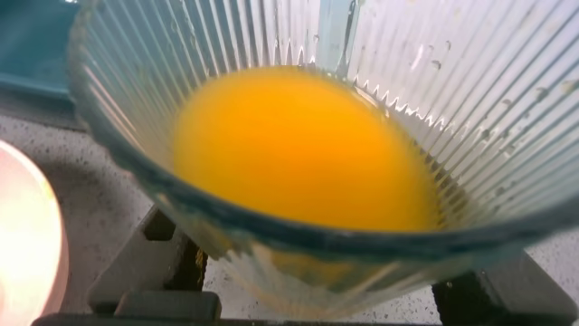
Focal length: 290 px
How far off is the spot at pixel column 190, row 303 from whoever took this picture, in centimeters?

6.3cm

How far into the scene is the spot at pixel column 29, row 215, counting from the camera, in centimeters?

15.5cm

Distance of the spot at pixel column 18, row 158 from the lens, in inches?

5.3in

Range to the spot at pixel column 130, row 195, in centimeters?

21.3cm

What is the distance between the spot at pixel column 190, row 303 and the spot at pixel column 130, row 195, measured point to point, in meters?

0.178m

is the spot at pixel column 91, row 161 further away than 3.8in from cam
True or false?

true

